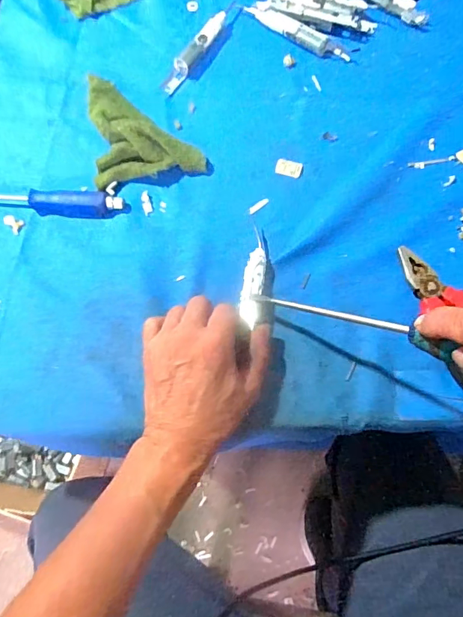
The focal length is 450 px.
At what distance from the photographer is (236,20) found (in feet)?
1.714

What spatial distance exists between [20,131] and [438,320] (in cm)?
46.4

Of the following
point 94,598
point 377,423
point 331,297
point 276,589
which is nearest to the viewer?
point 94,598

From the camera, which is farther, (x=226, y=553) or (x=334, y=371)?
(x=226, y=553)

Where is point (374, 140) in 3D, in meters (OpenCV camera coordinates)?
(0.151, -0.177, 0.464)

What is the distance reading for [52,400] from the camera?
388 millimetres

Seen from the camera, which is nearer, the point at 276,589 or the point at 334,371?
the point at 334,371

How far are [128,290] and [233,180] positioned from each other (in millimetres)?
154

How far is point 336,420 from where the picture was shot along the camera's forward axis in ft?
1.204

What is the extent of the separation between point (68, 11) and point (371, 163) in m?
0.411

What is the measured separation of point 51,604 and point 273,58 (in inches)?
21.17

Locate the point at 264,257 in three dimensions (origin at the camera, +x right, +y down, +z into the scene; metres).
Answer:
(0.031, -0.046, 0.406)

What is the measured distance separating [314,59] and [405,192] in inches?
7.65

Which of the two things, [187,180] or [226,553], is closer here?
[187,180]

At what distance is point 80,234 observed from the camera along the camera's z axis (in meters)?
0.444

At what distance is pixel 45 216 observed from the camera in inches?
17.87

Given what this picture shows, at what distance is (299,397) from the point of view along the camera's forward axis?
1.235ft

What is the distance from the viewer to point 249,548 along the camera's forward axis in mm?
910

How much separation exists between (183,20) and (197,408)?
469mm

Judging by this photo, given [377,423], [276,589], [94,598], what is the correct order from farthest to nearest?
[276,589] → [377,423] → [94,598]

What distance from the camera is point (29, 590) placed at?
278 mm

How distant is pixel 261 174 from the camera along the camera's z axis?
459 millimetres

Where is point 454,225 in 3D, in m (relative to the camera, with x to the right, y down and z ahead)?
(0.216, -0.080, 0.422)
